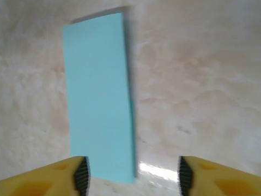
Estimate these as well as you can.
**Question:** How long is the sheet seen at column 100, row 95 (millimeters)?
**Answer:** 218mm.

